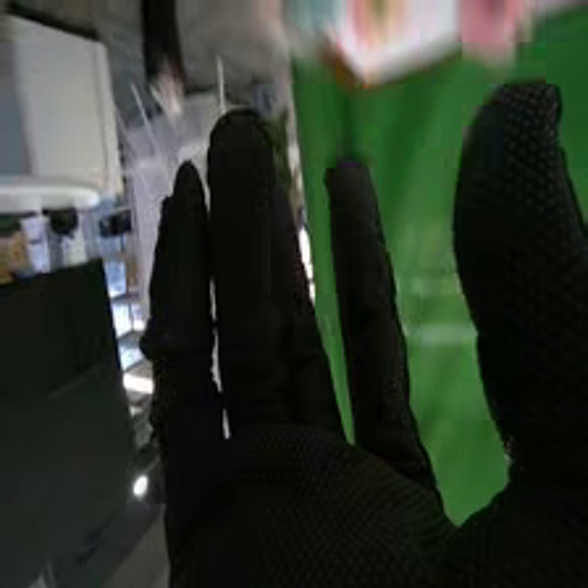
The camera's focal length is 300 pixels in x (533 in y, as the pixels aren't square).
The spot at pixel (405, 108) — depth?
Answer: 1215 millimeters.
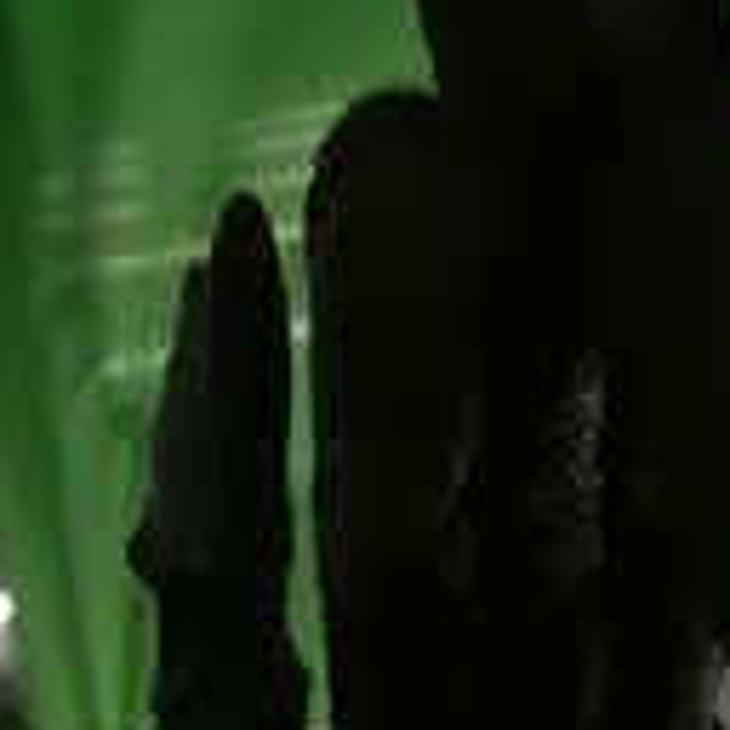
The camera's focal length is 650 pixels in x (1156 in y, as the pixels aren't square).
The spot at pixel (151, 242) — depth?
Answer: 1313 millimeters.
